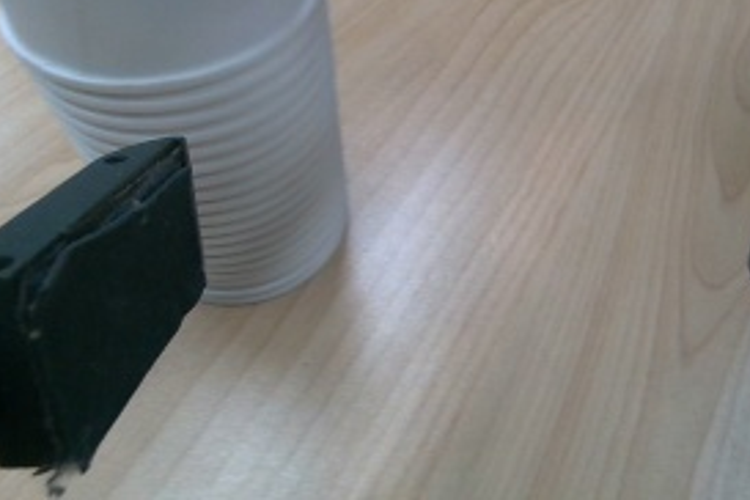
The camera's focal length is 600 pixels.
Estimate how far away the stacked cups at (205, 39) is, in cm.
12.9
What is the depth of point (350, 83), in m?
0.26
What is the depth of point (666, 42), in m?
0.29
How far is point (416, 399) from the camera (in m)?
0.18
